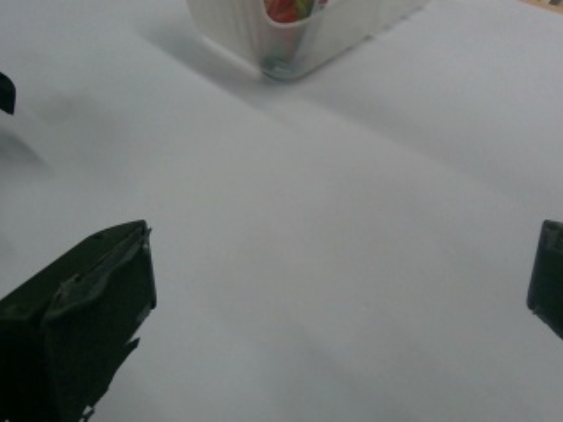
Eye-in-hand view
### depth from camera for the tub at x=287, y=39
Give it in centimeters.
26.0cm.

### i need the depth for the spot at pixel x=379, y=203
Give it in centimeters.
22.5cm.

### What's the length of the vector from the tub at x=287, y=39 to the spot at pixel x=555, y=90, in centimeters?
20.6cm.

